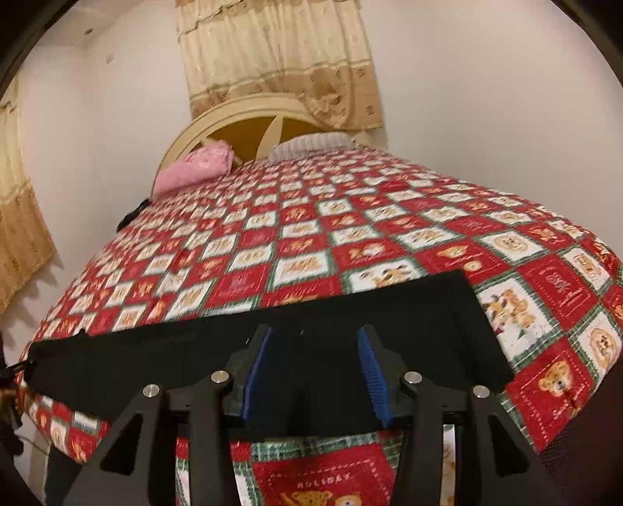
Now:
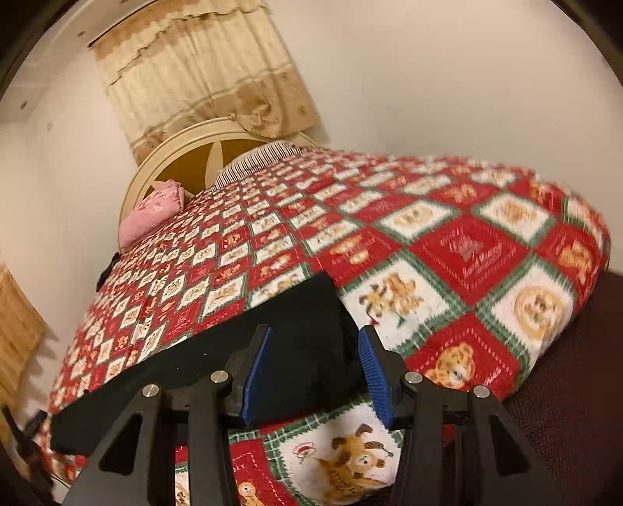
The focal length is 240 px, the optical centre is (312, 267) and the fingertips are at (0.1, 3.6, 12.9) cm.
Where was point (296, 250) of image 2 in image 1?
[387, 242]
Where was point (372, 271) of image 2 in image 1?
[491, 283]
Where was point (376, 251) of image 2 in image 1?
[487, 265]
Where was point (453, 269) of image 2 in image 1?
[552, 299]
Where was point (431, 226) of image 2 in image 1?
[531, 256]
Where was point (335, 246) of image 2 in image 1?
[440, 250]
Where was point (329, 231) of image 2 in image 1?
[422, 232]
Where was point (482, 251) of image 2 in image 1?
[570, 290]
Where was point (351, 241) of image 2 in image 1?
[458, 249]
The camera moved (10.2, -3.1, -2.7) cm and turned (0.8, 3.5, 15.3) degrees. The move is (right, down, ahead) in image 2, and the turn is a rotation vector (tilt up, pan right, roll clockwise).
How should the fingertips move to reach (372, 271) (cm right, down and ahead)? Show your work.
In image 1: (491, 283)
Lens distortion: too large to triangulate
Estimated depth ≈ 22.3 cm
Right of the camera = (x − centre x) × depth / focal length = (372 − 312) × 22.3 / 240 = 5.6 cm
Down from the camera = (y − centre y) × depth / focal length = (271 − 267) × 22.3 / 240 = 0.4 cm
From the fingertips = (right, down, depth) − fingertips = (5.6, 0.4, 22.3) − (0.1, 3.6, 12.9) = (5.5, -3.2, 9.4) cm
Between the fingers? no
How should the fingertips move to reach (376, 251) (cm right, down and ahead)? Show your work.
In image 1: (487, 265)
Lens distortion: too large to triangulate
Estimated depth ≈ 24.8 cm
Right of the camera = (x − centre x) × depth / focal length = (376 − 312) × 24.8 / 240 = 6.6 cm
Down from the camera = (y − centre y) × depth / focal length = (251 − 267) × 24.8 / 240 = -1.7 cm
From the fingertips = (right, down, depth) − fingertips = (6.6, -1.7, 24.8) − (0.1, 3.6, 12.9) = (6.5, -5.3, 11.9) cm
Between the fingers? no
